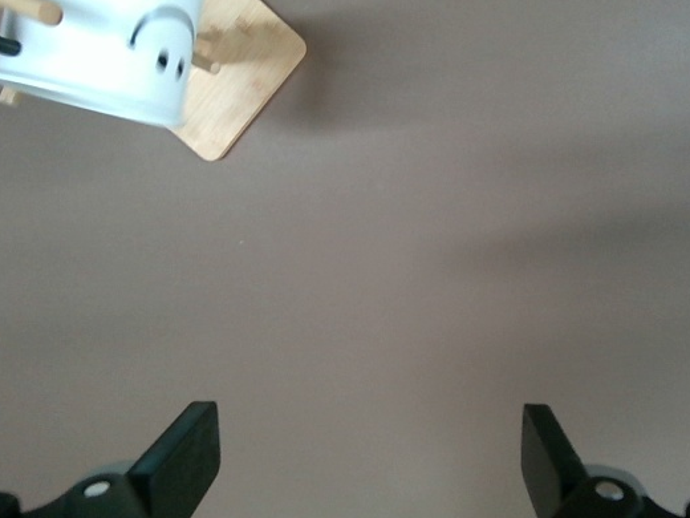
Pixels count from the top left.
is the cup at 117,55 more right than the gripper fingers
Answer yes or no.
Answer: No
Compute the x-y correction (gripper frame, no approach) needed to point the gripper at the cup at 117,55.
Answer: Left: 5.2 inches; up: 5.6 inches
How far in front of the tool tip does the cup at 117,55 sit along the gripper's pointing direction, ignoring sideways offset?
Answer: 3.9 inches
